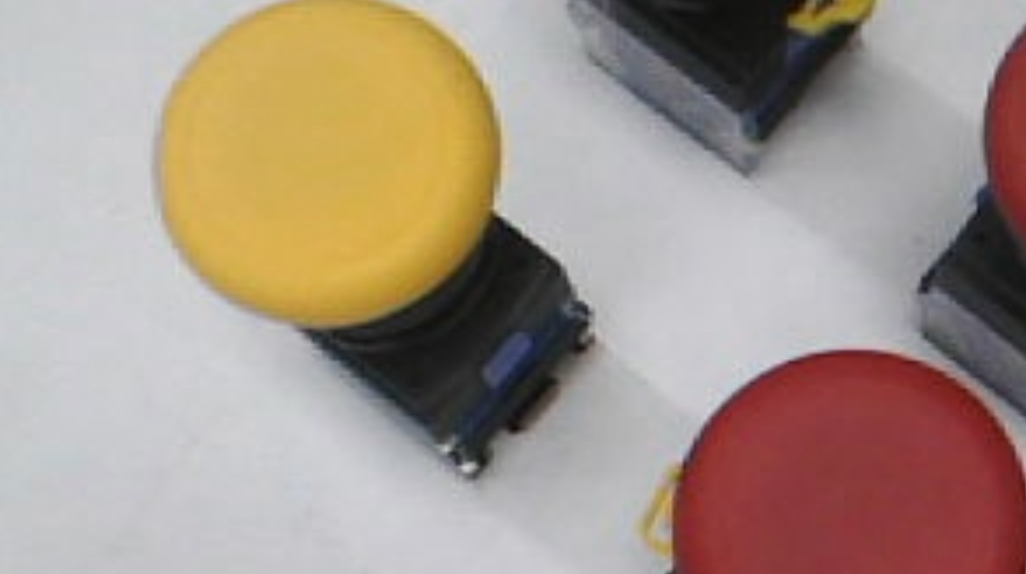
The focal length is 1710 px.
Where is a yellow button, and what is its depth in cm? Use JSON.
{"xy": [327, 131], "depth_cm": 19.0}
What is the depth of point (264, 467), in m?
0.261
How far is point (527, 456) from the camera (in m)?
0.260
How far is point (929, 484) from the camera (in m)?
0.180
